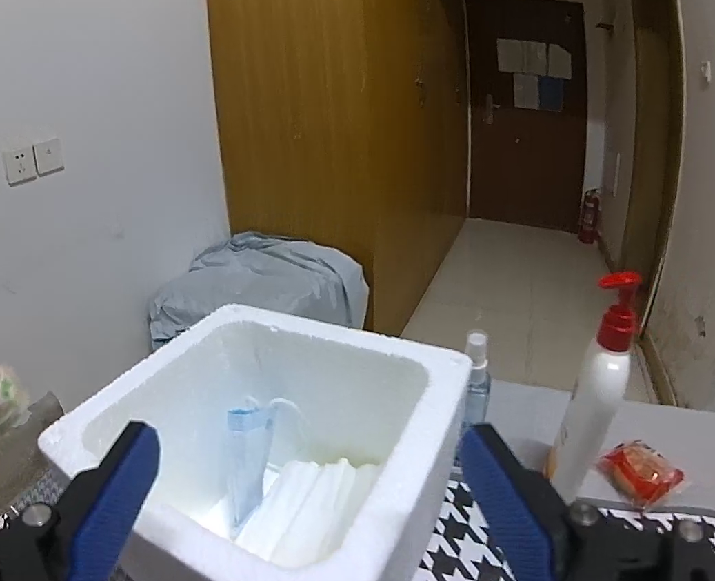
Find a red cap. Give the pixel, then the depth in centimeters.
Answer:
[615,329], 25.4 centimeters

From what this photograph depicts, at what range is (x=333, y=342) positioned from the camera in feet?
0.839

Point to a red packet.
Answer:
(642,472)

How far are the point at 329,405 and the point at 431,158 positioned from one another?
2.065 metres

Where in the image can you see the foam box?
(240, 573)

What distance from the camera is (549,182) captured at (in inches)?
132.47

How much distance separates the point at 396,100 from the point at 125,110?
37.99 inches

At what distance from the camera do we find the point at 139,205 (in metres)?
1.165

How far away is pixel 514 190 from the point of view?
11.552ft

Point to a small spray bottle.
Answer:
(476, 387)

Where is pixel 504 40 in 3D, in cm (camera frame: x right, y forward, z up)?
(130.4, 299.3, 212.3)

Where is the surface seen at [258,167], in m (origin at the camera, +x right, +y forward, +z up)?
(-0.352, 1.461, 0.449)

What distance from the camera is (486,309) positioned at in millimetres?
2234

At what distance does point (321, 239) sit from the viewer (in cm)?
149.1

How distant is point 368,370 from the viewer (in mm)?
250

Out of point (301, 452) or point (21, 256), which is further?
point (21, 256)

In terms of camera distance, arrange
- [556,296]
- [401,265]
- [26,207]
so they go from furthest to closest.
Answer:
[556,296] → [401,265] → [26,207]

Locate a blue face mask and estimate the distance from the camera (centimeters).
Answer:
[246,455], 27.4 centimeters

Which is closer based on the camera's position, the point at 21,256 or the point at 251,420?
the point at 251,420

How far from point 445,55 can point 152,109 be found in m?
1.912

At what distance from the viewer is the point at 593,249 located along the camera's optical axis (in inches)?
121.33

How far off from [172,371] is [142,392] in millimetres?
25
